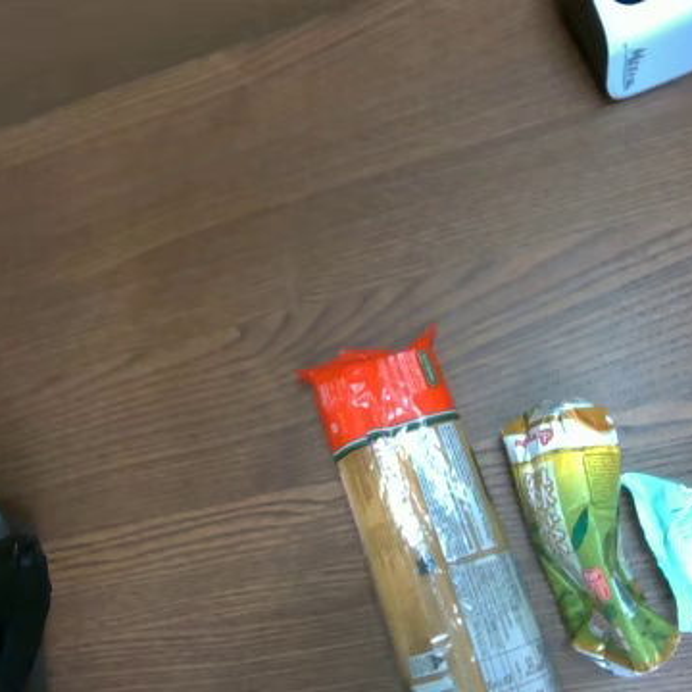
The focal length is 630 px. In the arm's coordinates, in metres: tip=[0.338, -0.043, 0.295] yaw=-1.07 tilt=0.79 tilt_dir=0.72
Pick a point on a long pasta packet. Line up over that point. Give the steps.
Long pasta packet: at (454, 604)
Going straight down, the gripper lands at: (465, 554)
Offset right in the picture ≈ -0.007 m
Offset up in the picture ≈ -0.025 m
Picture right, in the arm's axes = (cos(yaw), sin(yaw)) = (cos(-1.07), sin(-1.07)) = (0.480, -0.877)
Picture up, in the arm's axes = (-sin(yaw), cos(yaw)) = (0.877, 0.480)
Move = offset right * picture right + offset up * picture up = -0.007 * (0.480, -0.877) + (-0.025) * (0.877, 0.480) = (-0.025, -0.006) m
New position = tip + move = (0.338, -0.043) + (-0.025, -0.006) = (0.313, -0.049) m
Distance to move = sqrt((-0.025)^2 + (-0.006)^2) = 0.026 m
Lined up already (within 0.02 m)? 0.026 >= 0.02, so no
